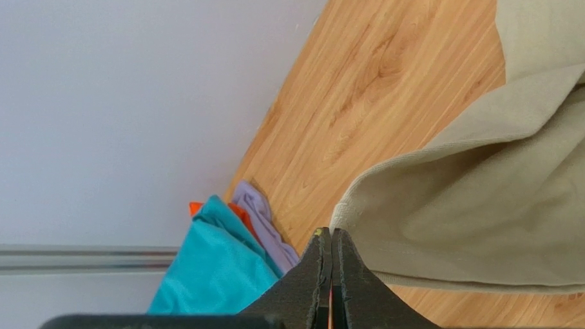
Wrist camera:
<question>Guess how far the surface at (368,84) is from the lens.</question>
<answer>18.1 inches from the camera.</answer>
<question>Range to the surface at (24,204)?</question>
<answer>The surface at (24,204) sits about 22.5 inches away.</answer>
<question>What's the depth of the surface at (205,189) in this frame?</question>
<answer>Around 26.7 inches.</answer>
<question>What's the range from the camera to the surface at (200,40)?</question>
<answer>The camera is 20.5 inches from the surface at (200,40).</answer>
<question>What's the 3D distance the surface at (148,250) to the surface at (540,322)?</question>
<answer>My estimate is 23.5 inches.</answer>
